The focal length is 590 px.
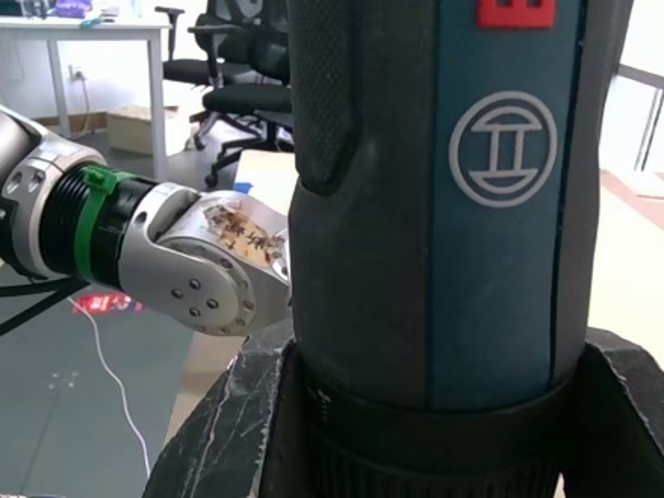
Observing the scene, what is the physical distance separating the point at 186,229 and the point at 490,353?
21.2 cm

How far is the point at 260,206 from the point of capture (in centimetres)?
27.8

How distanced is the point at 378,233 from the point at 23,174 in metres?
0.250

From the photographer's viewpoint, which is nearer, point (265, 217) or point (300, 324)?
point (300, 324)

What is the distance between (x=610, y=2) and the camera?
59 mm

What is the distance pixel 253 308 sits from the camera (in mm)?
260

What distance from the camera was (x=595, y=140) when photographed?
62 millimetres

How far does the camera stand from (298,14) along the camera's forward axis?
0.209ft

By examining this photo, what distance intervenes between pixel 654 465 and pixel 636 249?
1.565 feet

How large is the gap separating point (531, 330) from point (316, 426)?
30 mm

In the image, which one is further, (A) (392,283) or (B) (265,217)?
(B) (265,217)

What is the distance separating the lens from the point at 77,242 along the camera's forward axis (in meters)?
0.265

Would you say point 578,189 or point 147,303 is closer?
point 578,189

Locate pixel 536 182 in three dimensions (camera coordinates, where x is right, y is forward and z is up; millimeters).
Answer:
(21, 60, 7)

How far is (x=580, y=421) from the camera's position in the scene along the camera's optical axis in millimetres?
74

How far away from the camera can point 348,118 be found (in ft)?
0.201

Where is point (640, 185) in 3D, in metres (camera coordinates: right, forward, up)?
(0.349, 0.643, 0.072)

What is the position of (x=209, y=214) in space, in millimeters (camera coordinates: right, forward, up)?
(-53, 265, 15)

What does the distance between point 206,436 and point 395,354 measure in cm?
2.2

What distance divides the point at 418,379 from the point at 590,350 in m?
0.025

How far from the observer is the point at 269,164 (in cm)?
62.7
